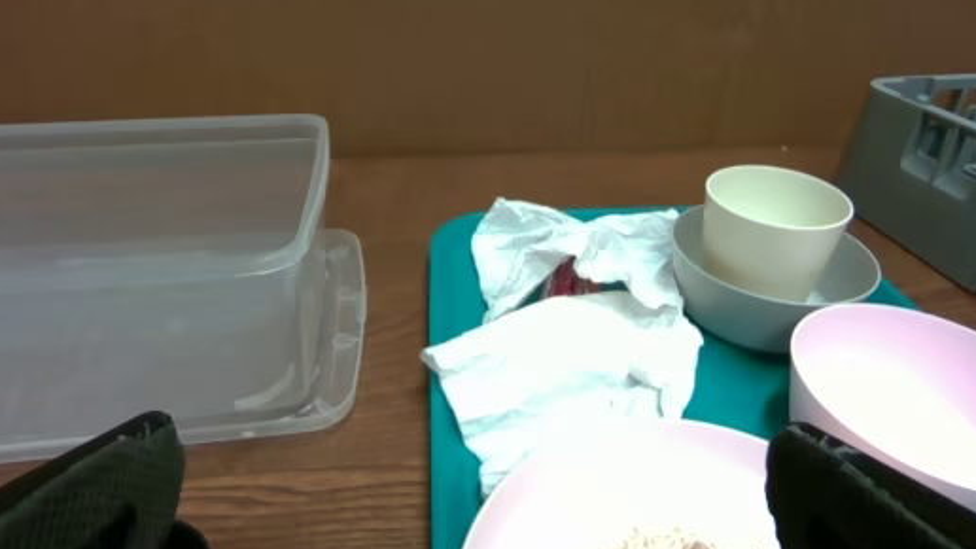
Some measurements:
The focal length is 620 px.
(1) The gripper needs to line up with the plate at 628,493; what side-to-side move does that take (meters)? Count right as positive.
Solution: 0.068
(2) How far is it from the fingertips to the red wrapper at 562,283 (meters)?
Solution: 0.301
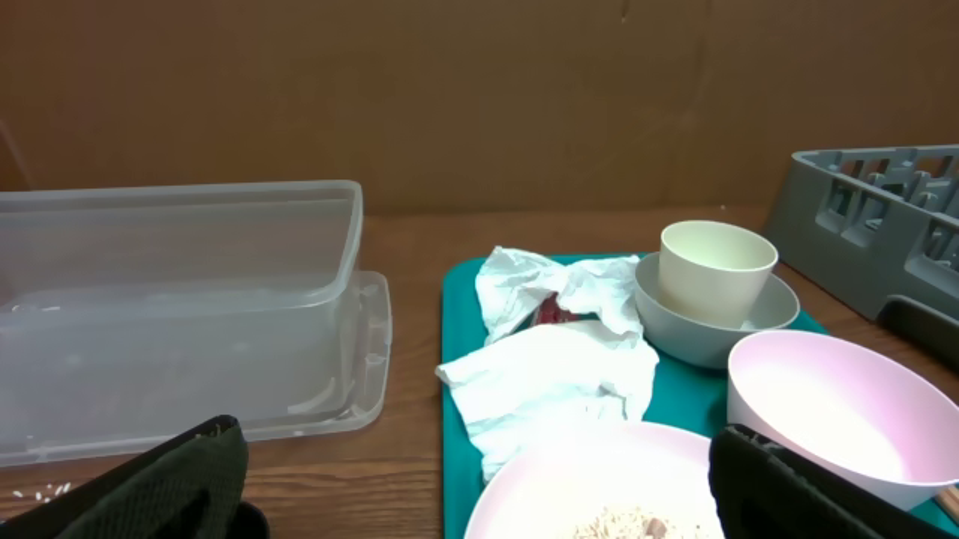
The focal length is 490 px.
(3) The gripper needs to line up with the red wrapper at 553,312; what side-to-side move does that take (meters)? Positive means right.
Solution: 0.058
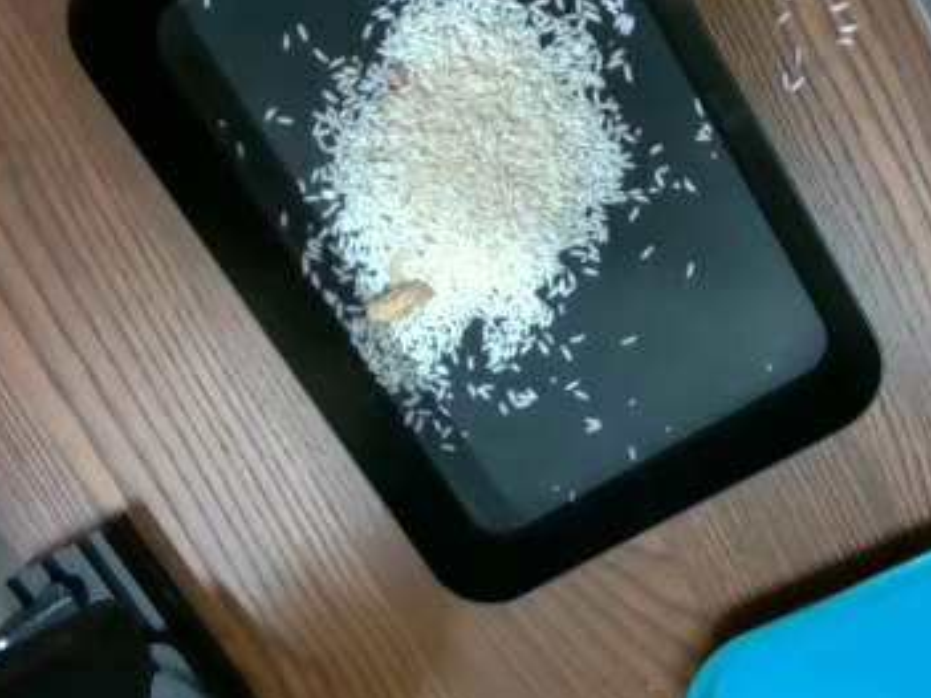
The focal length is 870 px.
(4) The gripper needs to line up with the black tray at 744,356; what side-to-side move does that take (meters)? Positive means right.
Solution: 0.072
